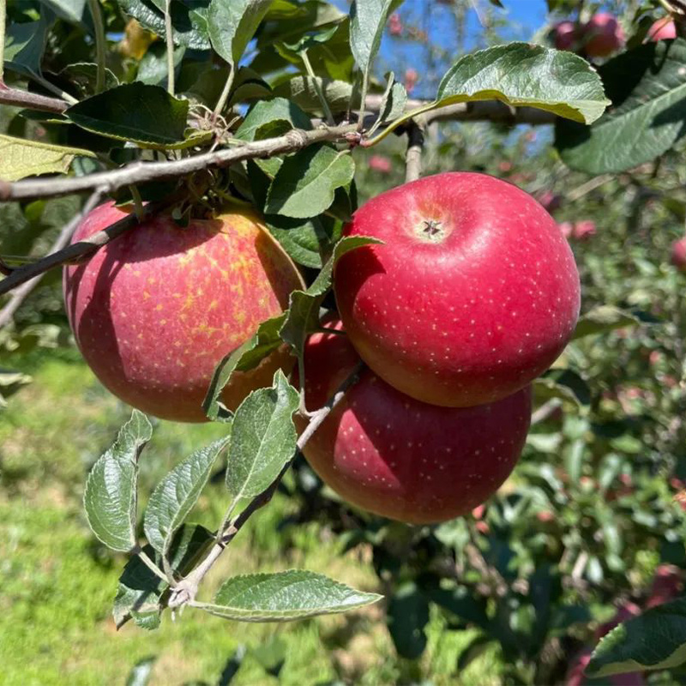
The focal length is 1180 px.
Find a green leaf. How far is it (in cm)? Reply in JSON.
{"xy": [285, 597], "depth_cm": 37.6}
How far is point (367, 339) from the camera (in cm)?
46.3
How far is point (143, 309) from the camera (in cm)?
47.6
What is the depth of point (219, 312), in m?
0.480
